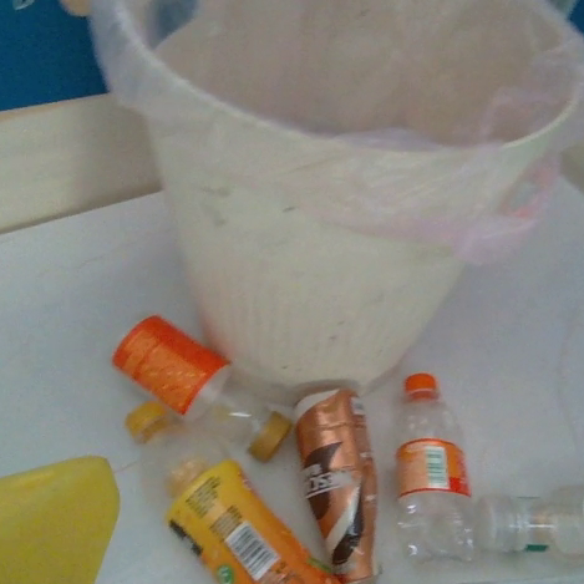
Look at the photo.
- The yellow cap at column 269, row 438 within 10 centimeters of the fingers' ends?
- No.
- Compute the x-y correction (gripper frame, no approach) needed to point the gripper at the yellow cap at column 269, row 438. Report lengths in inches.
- Aligning the claw with the yellow cap at column 269, row 438 in the gripper frame takes 2.7 inches to the left and 7.6 inches down.
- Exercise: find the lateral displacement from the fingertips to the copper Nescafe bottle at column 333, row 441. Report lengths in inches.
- The left/right displacement of the copper Nescafe bottle at column 333, row 441 relative to the tool tip is 0.7 inches to the left.
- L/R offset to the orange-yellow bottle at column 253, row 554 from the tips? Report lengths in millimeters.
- The lateral move that lines the hand up with the orange-yellow bottle at column 253, row 554 is 66 millimeters to the left.
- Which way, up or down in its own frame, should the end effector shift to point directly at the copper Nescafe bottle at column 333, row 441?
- To aim directly at the copper Nescafe bottle at column 333, row 441, the end effector must shift, in its own frame, down.
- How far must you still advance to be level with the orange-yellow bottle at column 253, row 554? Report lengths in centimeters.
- In the gripper's forward direction, the gap from the tips to the orange-yellow bottle at column 253, row 554 measures 14.2 centimeters.
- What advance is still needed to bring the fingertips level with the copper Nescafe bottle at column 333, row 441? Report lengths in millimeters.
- For the fingertips to be even with the copper Nescafe bottle at column 333, row 441, the arm must advance 217 millimeters.
